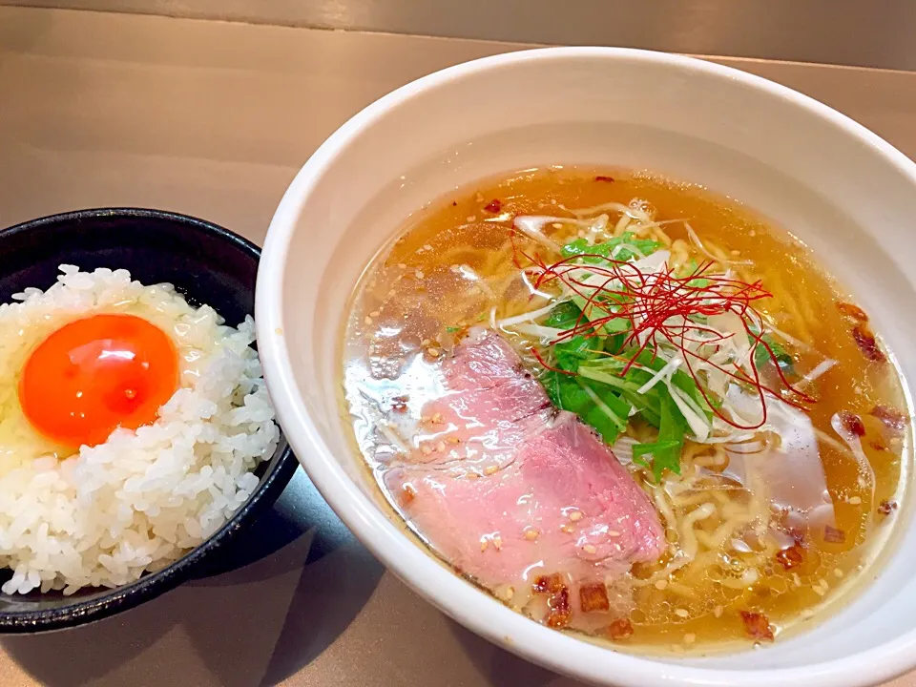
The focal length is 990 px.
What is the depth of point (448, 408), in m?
0.258
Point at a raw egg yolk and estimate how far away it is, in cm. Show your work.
Position in the image: (97, 378)
Edge pixels: (23, 408), (174, 347)
Apparent size = sqrt((174 - 23)^2 + (408 - 347)^2) = 163 px
Physical size ≈ 4.6 cm
Distance = focal length * physical size / apparent size = 990 * 4.6 / 163 = 27.9 cm
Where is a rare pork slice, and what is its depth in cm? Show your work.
Position in the image: (522, 485)
Edge pixels: (436, 399), (614, 579)
Apparent size = sqrt((614 - 436)^2 + (579 - 399)^2) = 253 px
Physical size ≈ 6.2 cm
Distance = focal length * physical size / apparent size = 990 * 6.2 / 253 = 24.3 cm
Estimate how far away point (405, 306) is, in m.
0.276
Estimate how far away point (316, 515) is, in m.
0.280
